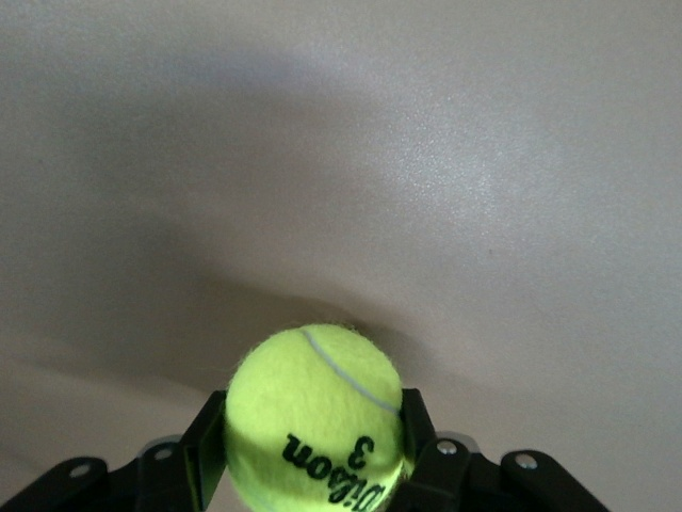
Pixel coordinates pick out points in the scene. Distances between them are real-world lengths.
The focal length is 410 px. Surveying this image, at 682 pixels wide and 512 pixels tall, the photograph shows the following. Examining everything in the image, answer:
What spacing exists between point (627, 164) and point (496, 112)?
2.22 inches

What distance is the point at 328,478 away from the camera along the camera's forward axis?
11.8 cm

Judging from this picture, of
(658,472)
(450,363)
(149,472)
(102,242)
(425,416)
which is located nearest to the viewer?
(149,472)

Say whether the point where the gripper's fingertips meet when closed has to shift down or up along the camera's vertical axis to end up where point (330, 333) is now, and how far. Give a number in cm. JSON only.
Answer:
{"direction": "up", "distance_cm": 3.3}

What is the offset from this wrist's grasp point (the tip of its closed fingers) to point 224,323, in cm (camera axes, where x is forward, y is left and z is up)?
(0.4, 3.8, 3.3)

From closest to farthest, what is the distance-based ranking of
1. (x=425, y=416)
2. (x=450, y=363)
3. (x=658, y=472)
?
(x=425, y=416) → (x=450, y=363) → (x=658, y=472)

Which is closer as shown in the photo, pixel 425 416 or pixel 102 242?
pixel 425 416

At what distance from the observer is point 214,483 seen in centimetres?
13.6

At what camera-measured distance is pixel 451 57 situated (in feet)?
0.471

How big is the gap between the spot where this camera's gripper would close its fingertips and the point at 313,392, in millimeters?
43

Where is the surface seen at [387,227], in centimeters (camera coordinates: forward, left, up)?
(16.0, -1.7, 1.2)

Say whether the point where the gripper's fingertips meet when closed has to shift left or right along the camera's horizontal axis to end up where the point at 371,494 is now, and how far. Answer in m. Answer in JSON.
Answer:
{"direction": "right", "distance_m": 0.019}

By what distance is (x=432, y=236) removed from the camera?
0.161 m

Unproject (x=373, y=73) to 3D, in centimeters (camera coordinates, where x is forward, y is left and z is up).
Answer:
(14.4, -1.0, 6.5)

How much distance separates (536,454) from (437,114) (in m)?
0.113

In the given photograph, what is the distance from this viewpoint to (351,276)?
0.165 meters

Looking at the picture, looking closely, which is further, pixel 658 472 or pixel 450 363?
pixel 658 472

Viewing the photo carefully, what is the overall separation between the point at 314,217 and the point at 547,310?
10.5cm

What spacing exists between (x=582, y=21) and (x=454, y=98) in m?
0.050

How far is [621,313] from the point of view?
174 millimetres

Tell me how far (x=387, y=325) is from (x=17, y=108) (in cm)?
15.7

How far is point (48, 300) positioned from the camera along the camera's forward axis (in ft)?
0.533

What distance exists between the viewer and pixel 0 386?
6.79 inches

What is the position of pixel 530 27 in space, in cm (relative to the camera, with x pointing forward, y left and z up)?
(14.2, -6.5, 8.0)

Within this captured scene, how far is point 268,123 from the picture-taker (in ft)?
0.483
